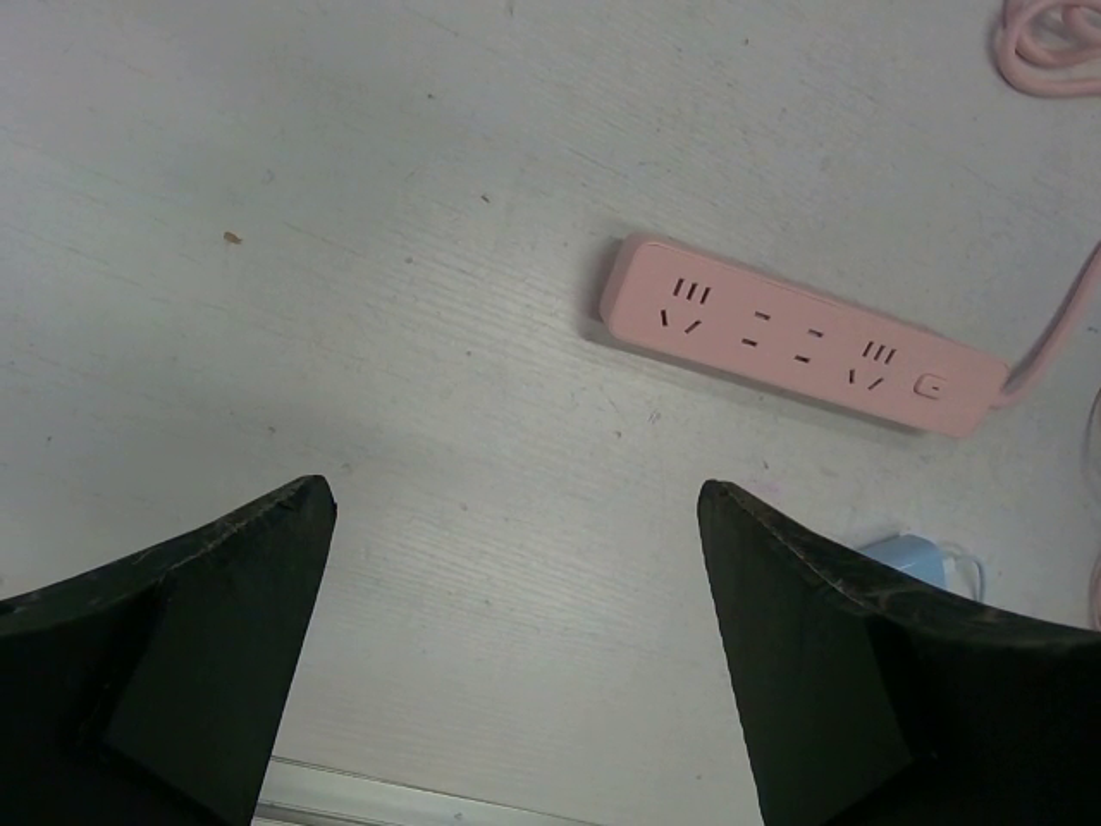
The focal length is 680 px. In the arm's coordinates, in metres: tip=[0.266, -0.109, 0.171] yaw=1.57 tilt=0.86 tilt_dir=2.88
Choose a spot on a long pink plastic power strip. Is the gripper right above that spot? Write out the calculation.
Long pink plastic power strip: pixel (800, 336)
Going straight down, the gripper lands at: (429, 436)
Offset right in the picture ≈ 0.161 m
Offset up in the picture ≈ 0.043 m
Picture right, in the arm's axes = (cos(yaw), sin(yaw)) = (cos(1.57), sin(1.57)) = (0.001, 1.000)
Picture up, in the arm's axes = (-sin(yaw), cos(yaw)) = (-1.000, 0.001)
Move = offset right × picture right + offset up × picture up = 0.161 × (0.001, 1.000) + 0.043 × (-1.000, 0.001) = (-0.043, 0.161) m
Target = tip + move = (0.266, -0.109) + (-0.043, 0.161) = (0.223, 0.052) m
Distance to move = √((-0.043)² + 0.161²) = 0.167 m
Lined up (within 0.02 m)? 0.167 ≥ 0.02, so no
